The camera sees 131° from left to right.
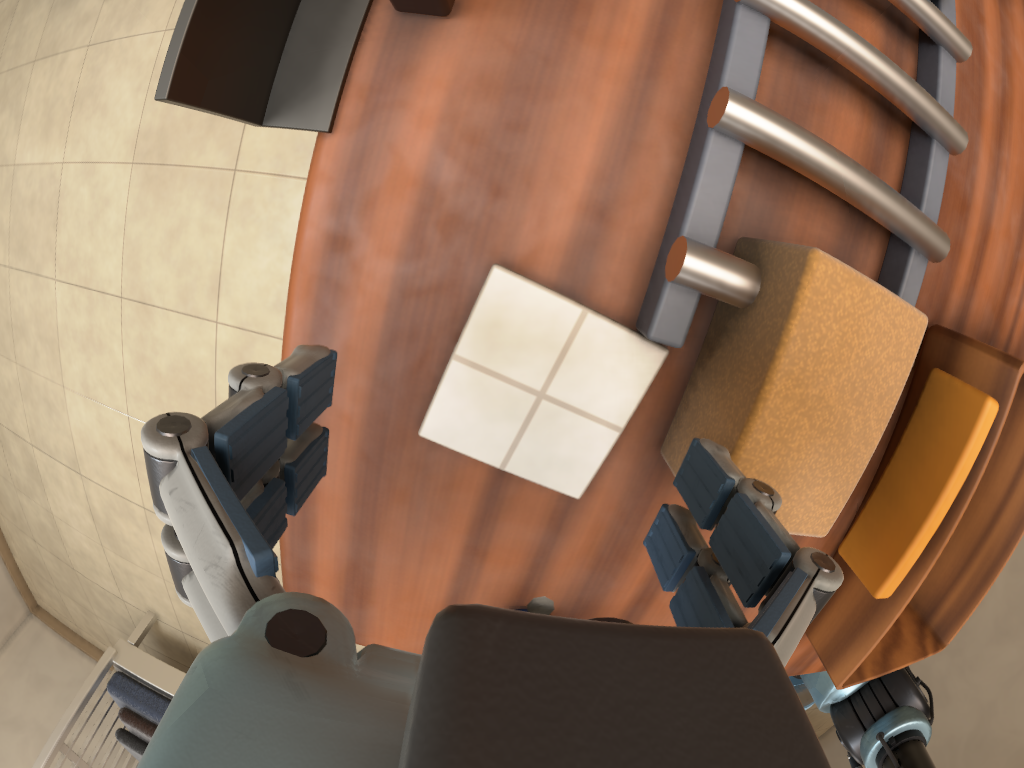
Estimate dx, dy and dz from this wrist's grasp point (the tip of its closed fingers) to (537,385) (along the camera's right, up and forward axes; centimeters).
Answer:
(1.5, 2.4, 7.9)

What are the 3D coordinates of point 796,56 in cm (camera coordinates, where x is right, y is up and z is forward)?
(15.8, 18.2, 16.7)

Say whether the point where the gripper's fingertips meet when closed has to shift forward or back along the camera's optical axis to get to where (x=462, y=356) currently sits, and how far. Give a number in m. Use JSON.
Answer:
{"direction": "forward", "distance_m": 0.074}

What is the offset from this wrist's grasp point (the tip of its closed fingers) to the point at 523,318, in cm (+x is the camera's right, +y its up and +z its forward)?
(0.8, 5.7, 6.7)

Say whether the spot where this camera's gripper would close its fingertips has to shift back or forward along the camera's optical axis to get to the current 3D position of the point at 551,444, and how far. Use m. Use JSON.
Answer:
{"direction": "forward", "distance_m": 0.091}

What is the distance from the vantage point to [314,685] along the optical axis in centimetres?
3.7

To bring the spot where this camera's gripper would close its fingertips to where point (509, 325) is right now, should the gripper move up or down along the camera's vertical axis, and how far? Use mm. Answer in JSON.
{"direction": "up", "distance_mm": 53}

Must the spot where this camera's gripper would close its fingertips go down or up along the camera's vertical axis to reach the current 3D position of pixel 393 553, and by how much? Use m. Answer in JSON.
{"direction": "down", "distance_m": 0.088}

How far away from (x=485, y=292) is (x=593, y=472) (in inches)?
4.53

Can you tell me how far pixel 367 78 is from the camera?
0.178 metres

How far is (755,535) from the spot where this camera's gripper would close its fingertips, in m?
0.082

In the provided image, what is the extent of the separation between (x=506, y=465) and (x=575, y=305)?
94 mm

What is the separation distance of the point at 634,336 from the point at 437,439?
0.116 m

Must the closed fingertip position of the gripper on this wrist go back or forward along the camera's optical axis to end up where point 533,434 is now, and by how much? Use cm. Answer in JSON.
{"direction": "forward", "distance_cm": 8.9}

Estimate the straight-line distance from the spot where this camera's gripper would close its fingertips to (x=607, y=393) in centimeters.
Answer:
9.8

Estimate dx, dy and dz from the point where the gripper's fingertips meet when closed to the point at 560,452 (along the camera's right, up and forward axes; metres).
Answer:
(0.029, -0.012, 0.093)

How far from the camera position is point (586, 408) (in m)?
0.231

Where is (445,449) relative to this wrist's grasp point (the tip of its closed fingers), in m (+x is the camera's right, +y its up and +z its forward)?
(-0.035, -0.012, 0.101)

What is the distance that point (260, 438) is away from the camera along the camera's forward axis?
0.092m

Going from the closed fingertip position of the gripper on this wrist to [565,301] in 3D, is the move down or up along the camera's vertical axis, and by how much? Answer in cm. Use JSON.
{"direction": "up", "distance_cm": 6.4}
